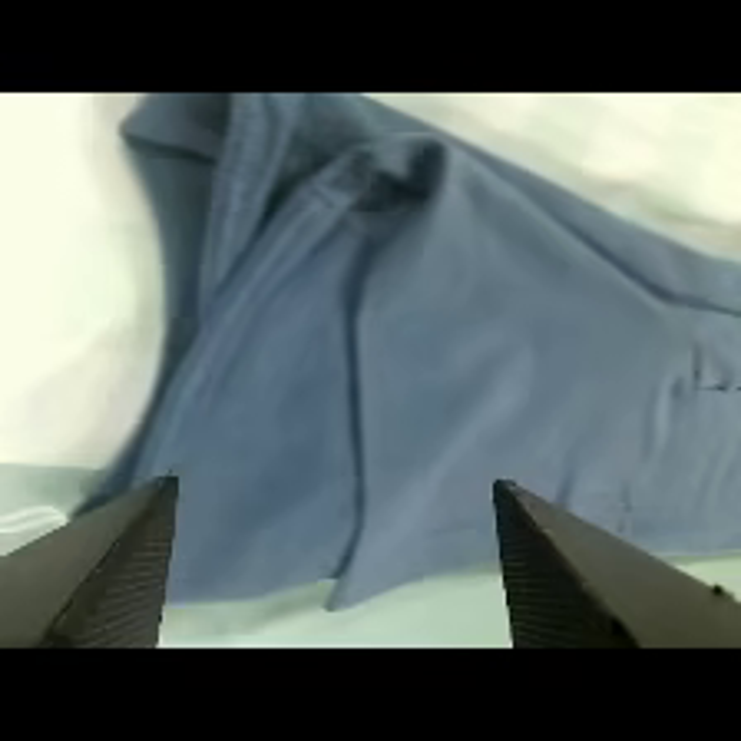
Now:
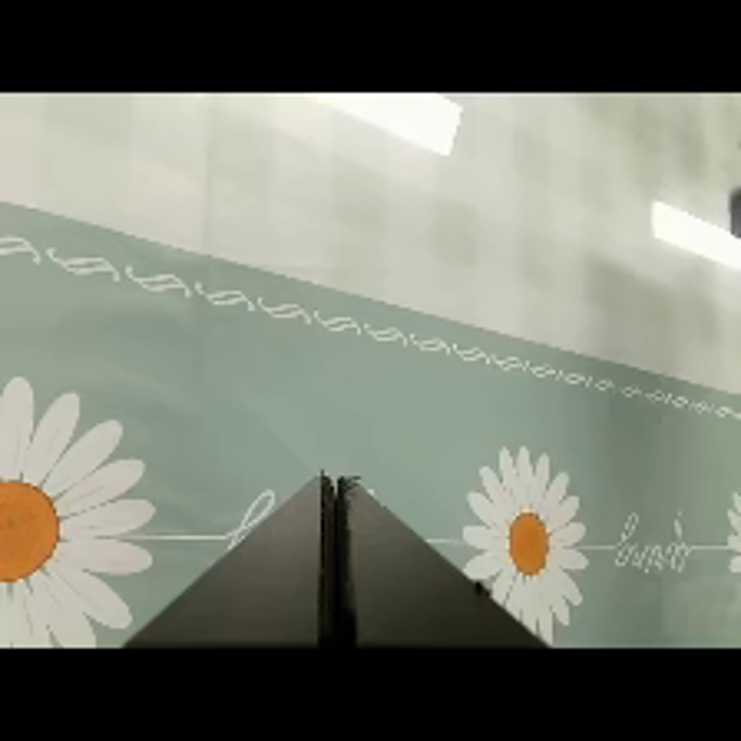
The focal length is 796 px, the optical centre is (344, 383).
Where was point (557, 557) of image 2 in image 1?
out of view
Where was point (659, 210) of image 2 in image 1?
out of view
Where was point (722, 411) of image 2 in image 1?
out of view
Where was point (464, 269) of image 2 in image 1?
out of view
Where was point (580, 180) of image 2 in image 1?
out of view
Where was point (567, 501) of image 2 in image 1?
out of view
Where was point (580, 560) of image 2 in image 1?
out of view
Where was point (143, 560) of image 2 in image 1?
out of view
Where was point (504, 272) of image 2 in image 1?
out of view
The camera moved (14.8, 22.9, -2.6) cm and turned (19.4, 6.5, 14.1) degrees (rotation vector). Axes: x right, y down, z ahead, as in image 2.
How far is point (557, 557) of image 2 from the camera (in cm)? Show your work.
Match in image 1: out of view, so can't triangulate
Estimated depth ≈ 52.2 cm
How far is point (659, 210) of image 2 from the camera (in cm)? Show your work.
Match in image 1: out of view, so can't triangulate
Estimated depth ≈ 67.7 cm
